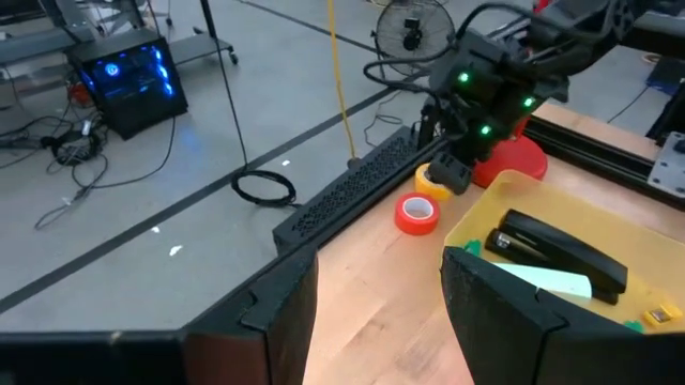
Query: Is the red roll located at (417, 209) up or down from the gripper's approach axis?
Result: down
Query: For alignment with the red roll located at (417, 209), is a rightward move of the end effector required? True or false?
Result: true
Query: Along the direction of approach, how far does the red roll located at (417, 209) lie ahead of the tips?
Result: 358 millimeters
